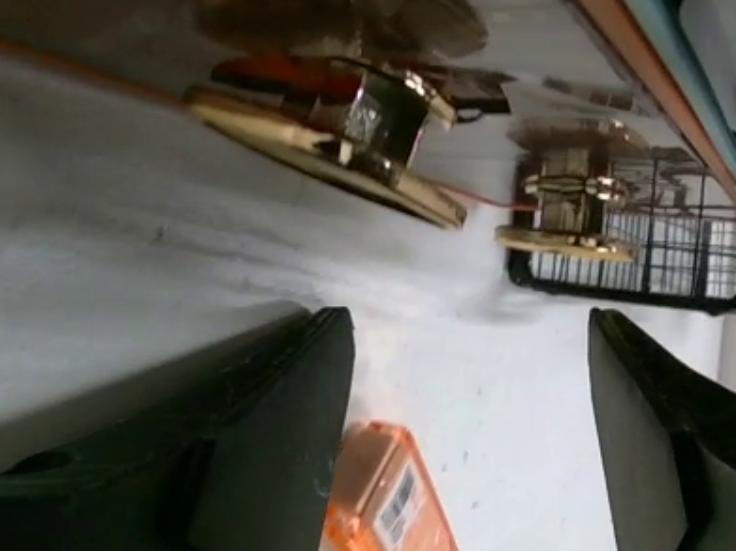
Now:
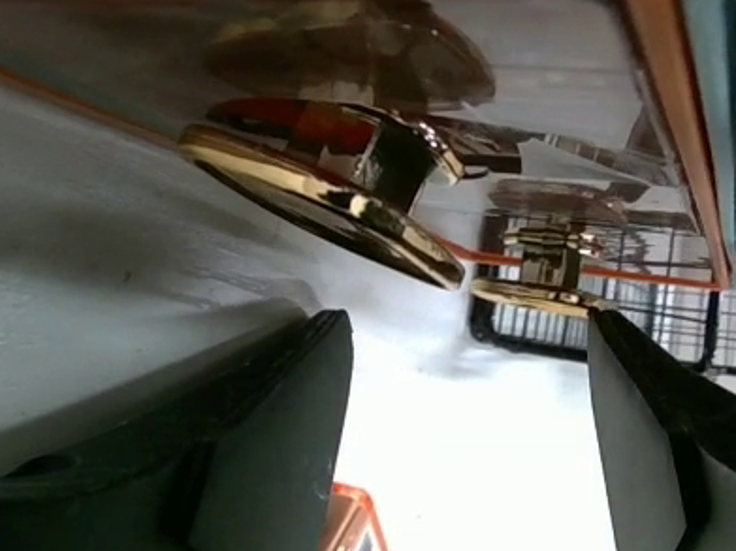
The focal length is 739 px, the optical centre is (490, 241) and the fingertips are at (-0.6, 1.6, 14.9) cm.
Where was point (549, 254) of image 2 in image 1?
[569, 200]
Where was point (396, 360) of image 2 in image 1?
[433, 306]
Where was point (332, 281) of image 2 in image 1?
[361, 233]
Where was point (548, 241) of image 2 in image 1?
[567, 187]
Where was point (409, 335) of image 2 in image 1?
[446, 282]
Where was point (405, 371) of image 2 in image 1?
[443, 318]
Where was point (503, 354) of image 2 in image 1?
[543, 298]
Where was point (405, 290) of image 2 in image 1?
[437, 239]
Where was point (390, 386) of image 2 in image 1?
[428, 334]
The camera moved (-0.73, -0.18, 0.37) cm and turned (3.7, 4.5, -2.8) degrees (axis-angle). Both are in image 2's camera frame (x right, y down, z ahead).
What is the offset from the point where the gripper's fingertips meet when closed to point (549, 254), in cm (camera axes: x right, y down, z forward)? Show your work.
Same point in image 1: (569, 200)
Lens distortion: small
Without the rotation = (569, 200) rotated by (-3.7, -4.5, 2.8) degrees = (511, 250)
Parallax in x = 511 - 549 = -38 px
Pixels from centre = 511 - 490 = 21 px
Depth = (focal length · move right - pixels from centre · move ahead) / parallax = (739 · (-0.73) - 21 · 0.37) / (-38) = (-539.47 - 7.77) / (-38) = -547.24 / (-38) = 14.4 cm
Right of the camera = (x - centre x) · depth / focal length = (549 - 490) · 14.4 / 739 = 1.1 cm
Down from the camera = (y - centre y) · depth / focal length = (254 - 241) · 14.4 / 739 = 0.3 cm
Offset = (right, down, depth) - fingertips = (1.1, 0.3, 14.4) - (-0.6, 1.6, 14.9) = (1.7, -1.3, -0.5) cm
Would the fingertips close on that exact spot? maybe
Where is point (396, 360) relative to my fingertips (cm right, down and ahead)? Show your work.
Same point in image 1: (433, 306)
Lens distortion: small
Without the rotation = (433, 306) rotated by (-3.7, -4.5, 2.8) degrees = (369, 351)
Parallax in x = 369 - 396 = -27 px
Pixels from centre = 369 - 490 = -121 px
Depth = (focal length · move right - pixels from centre · move ahead) / parallax = (739 · (-0.73) - (-121) · 0.37) / (-27) = (-539.47 - (-44.77)) / (-27) = -494.7 / (-27) = 18.3 cm
Right of the camera = (x - centre x) · depth / focal length = (396 - 490) · 18.3 / 739 = -2.3 cm
Down from the camera = (y - centre y) · depth / focal length = (360 - 241) · 18.3 / 739 = 2.9 cm
Offset = (right, down, depth) - fingertips = (-2.3, 2.9, 18.3) - (-0.6, 1.6, 14.9) = (-1.7, 1.3, 3.4) cm
Would the fingertips close on that exact spot? no
